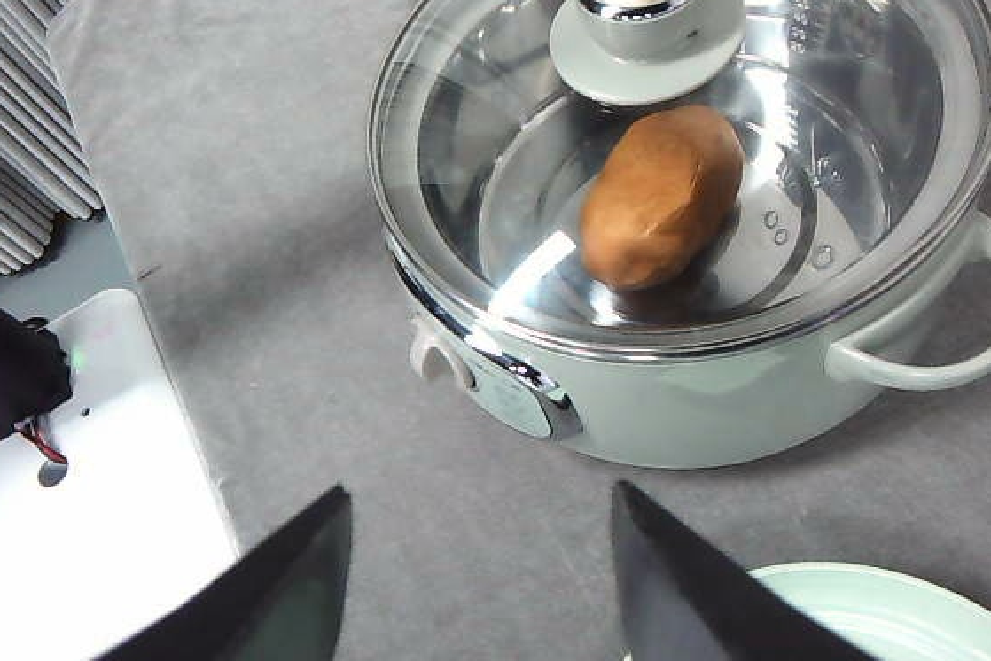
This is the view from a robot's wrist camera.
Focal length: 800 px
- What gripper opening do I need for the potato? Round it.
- ~6 centimetres
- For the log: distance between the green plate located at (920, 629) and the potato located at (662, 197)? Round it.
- ~20 centimetres
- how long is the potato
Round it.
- ~9 centimetres
